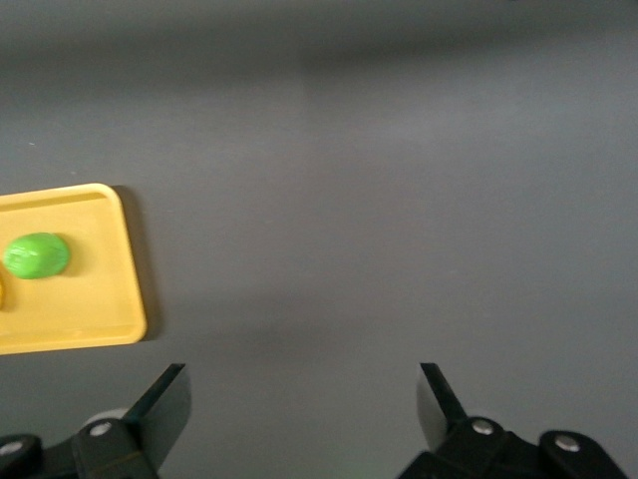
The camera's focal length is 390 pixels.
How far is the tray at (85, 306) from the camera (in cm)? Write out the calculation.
True size ≈ 26.7 cm
Edges: (60, 188), (74, 347)
Size in pixels = √((74 - 60)² + (347 - 188)²) = 160 px
Distance from the camera = focal length · true size / size in pixels = 390 · 26.7 / 160 = 65.1 cm
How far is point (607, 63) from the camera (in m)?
0.523
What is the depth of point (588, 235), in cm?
56.0
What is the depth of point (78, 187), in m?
0.603
